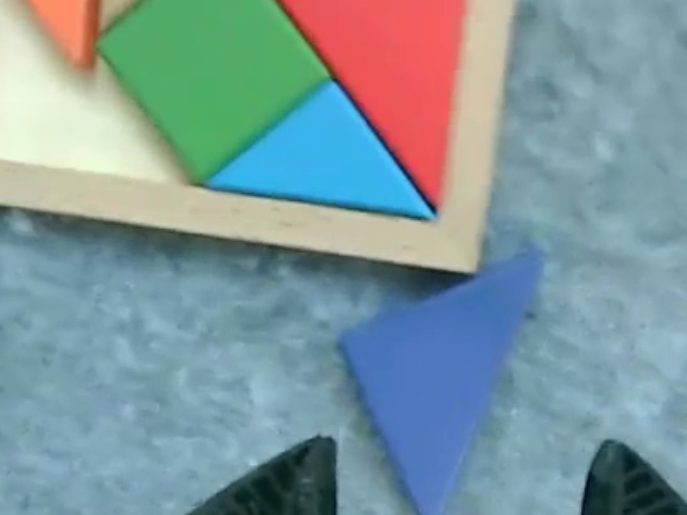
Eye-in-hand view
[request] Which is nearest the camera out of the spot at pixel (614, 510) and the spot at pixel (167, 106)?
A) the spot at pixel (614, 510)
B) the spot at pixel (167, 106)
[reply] A
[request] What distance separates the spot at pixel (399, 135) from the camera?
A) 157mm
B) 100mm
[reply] A
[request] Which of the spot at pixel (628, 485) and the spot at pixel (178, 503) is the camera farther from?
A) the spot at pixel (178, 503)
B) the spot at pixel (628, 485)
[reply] A
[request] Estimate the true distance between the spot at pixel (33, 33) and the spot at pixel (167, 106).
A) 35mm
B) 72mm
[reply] A
